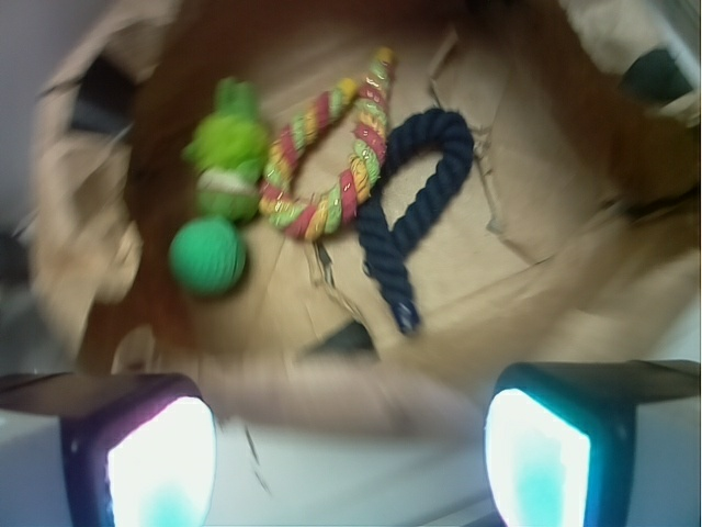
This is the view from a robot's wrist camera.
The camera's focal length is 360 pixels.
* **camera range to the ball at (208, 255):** 7.4 inches
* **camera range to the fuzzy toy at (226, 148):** 7.5 inches
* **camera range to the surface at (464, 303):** 7.6 inches
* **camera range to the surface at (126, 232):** 5.5 inches
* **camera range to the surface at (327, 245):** 8.3 inches
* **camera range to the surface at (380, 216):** 7.9 inches
